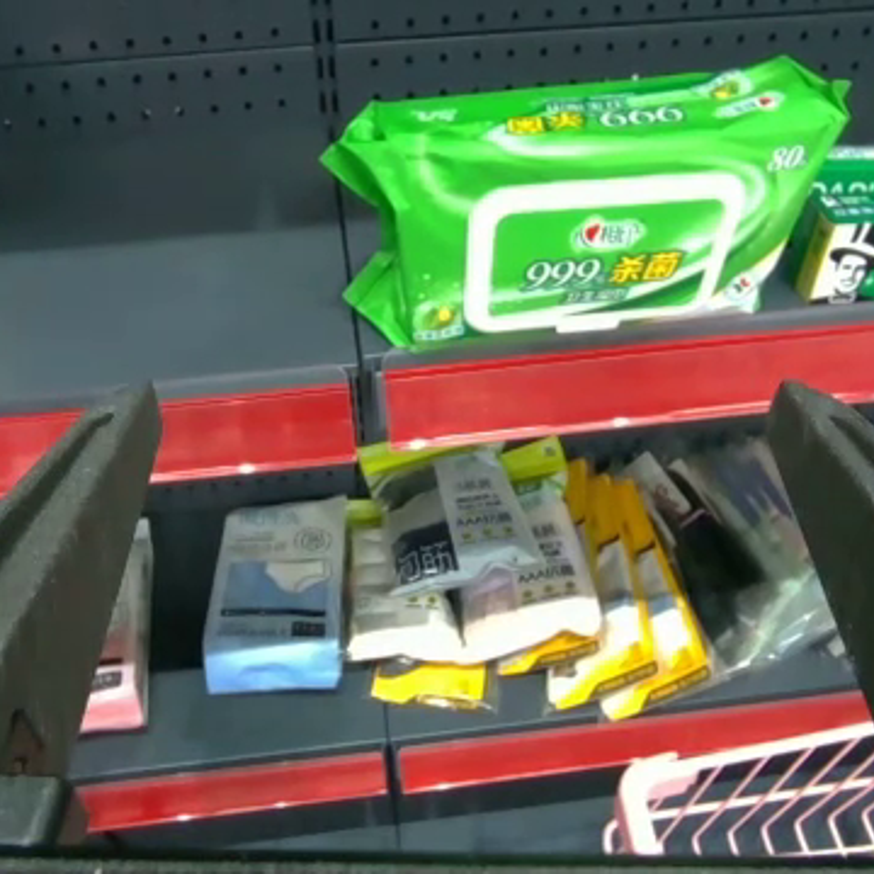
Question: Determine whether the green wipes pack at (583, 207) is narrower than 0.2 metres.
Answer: Yes

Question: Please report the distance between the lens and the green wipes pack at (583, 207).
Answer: 32.3 centimetres

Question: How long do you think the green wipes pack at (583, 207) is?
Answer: 18.8 centimetres

